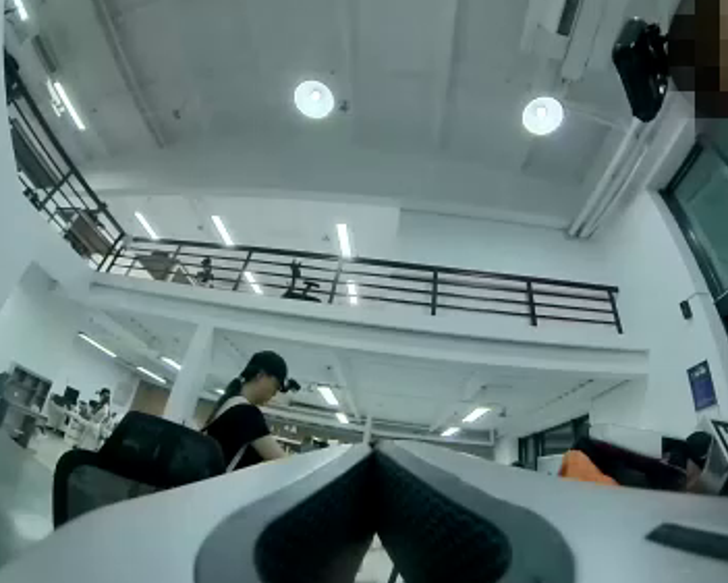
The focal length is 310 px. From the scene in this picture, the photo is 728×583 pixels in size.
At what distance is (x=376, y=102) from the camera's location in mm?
4551

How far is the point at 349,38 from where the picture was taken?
12.233ft

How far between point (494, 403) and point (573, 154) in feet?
14.701

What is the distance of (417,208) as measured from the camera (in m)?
4.760

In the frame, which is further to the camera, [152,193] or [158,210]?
[158,210]

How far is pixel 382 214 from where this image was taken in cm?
597.9

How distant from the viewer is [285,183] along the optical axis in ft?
16.131

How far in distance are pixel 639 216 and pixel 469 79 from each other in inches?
123.78

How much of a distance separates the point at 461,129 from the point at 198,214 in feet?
19.283

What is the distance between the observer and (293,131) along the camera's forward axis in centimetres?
519.0

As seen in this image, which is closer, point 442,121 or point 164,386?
point 442,121

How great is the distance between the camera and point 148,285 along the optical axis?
3.767 meters

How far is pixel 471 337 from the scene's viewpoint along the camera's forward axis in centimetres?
330.9

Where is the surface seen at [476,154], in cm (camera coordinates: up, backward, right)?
(235.4, -492.2, 191.0)

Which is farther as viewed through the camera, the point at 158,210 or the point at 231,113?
the point at 158,210

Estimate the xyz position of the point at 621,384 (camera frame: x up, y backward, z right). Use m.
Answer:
(-1.328, -3.521, 3.558)

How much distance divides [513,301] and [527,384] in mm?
1412

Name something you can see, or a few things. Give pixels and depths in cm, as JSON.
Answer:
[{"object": "chair", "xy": [121, 459], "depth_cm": 62.7}]
